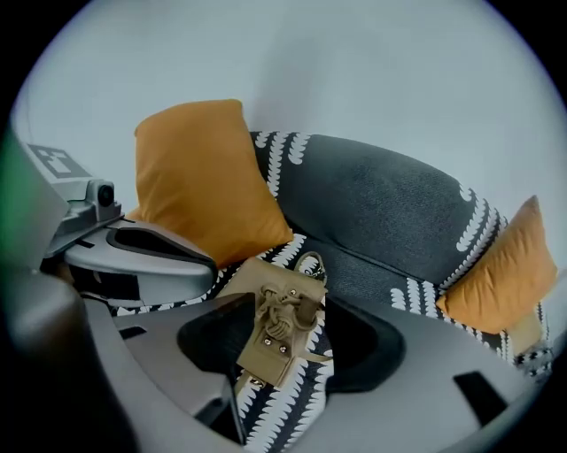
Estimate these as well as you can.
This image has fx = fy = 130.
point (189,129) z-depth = 255 mm.
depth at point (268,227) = 400 mm.
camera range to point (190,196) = 272 mm.
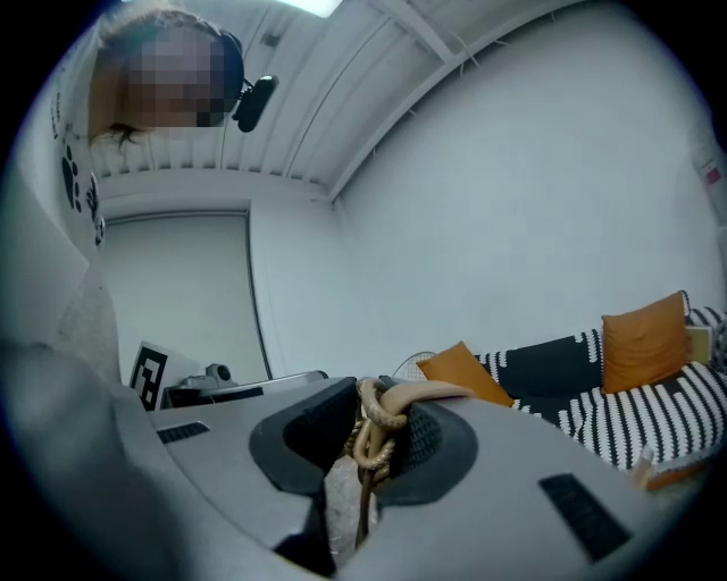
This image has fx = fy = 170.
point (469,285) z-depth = 1205 mm.
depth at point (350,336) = 1880 mm.
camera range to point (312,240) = 1961 mm.
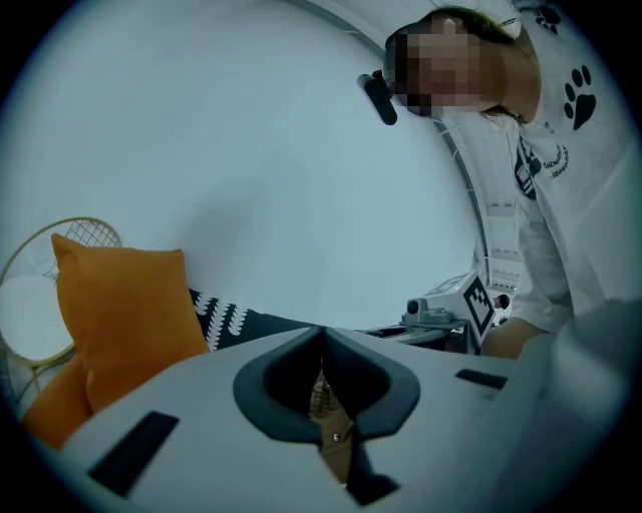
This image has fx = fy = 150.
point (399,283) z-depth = 1084 mm.
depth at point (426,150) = 1123 mm.
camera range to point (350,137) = 746 mm.
